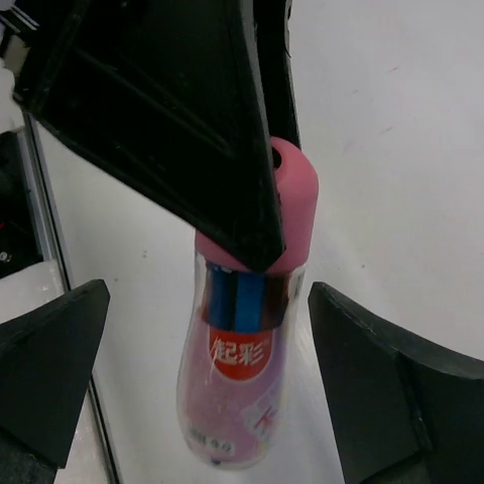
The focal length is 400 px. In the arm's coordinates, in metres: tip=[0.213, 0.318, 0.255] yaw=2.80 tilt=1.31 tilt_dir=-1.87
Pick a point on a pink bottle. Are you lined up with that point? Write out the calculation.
Pink bottle: pixel (231, 372)
Where the gripper would land if it went straight down: (206, 289)
Gap right in the image ~ 0.007 m
Gap up in the image ~ -0.028 m
Image right, in the arm's axes = (cos(yaw), sin(yaw)) = (cos(2.80), sin(2.80)) = (-0.942, 0.335)
Image up, in the arm's axes = (-sin(yaw), cos(yaw)) = (-0.335, -0.942)
Move = gap right * image right + gap up * image up = 0.007 * (-0.942, 0.335) + (-0.028) * (-0.335, -0.942) = (0.003, 0.029) m
Goal = tip + move = (0.213, 0.318) + (0.003, 0.029) = (0.216, 0.347) m
Distance to move = sqrt(0.003**2 + 0.029**2) = 0.029 m
Lined up (within 0.02 m)? 0.029 >= 0.02, so no
